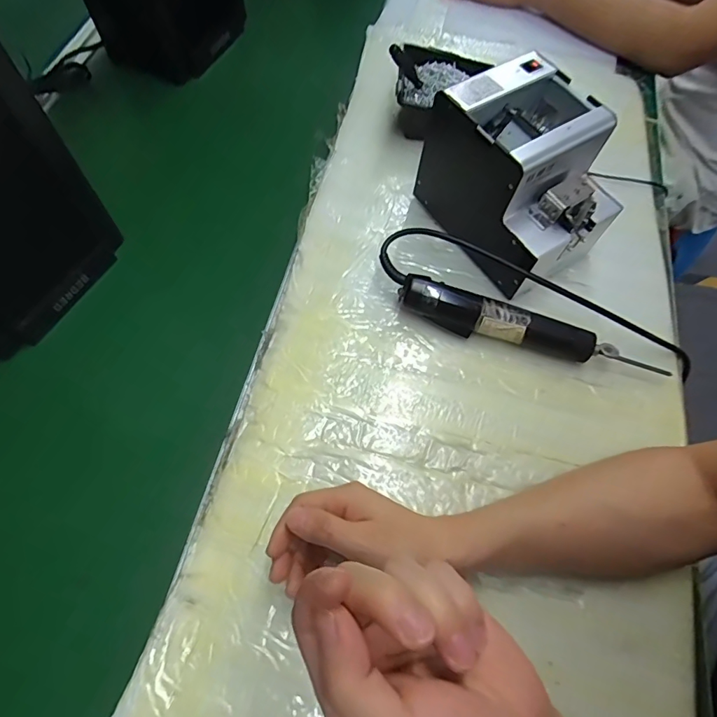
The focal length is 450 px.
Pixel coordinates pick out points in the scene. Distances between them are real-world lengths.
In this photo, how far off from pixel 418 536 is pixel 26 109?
1.547 ft

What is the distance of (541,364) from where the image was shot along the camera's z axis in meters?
0.47

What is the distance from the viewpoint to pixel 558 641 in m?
0.37

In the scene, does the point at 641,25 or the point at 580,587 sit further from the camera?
the point at 641,25

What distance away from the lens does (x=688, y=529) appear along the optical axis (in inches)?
13.80

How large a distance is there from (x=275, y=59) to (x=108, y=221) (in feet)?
1.47

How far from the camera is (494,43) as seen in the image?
722mm

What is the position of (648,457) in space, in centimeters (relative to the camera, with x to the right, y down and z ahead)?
(24.4, 8.3, 38.2)

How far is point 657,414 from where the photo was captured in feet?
1.50

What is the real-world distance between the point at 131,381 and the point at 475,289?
56.5cm

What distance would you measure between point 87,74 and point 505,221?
64.8 cm

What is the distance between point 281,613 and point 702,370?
152.3 centimetres

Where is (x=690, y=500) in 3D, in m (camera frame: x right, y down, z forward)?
(0.250, 0.107, 0.343)

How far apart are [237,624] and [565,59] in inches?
34.63

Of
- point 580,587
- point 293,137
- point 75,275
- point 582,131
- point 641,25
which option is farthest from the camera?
point 293,137

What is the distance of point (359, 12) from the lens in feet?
3.36

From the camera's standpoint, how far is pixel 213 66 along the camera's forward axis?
29.91 inches

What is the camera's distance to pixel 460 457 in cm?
43.0

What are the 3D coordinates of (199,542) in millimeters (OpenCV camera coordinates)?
(-136, 158, 390)

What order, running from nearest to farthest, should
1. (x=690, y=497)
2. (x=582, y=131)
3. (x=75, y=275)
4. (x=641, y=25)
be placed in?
(x=690, y=497)
(x=582, y=131)
(x=75, y=275)
(x=641, y=25)

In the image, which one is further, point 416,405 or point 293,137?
point 293,137

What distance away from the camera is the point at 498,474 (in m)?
0.42

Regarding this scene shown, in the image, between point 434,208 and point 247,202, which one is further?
point 247,202
